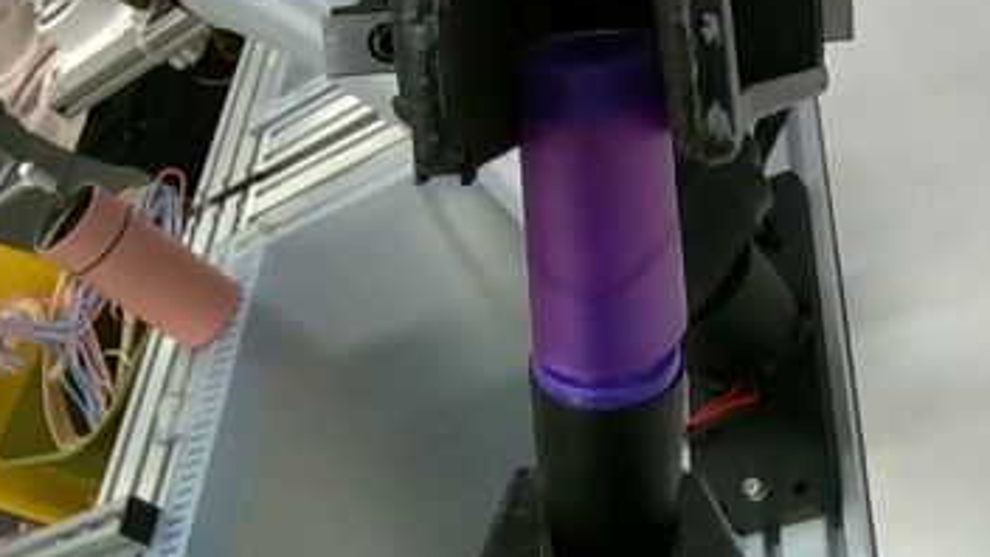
What is the real-world size of the purple cap at its longest, in millimetres? Tell me briefly. 33 mm end to end.
What's the purple cap's width, in millimetres? Tell me briefly. Best guess: 13 mm.
What distance separates the purple cap from the camera, in millimetres? Answer in a sentence. I'd say 91 mm.
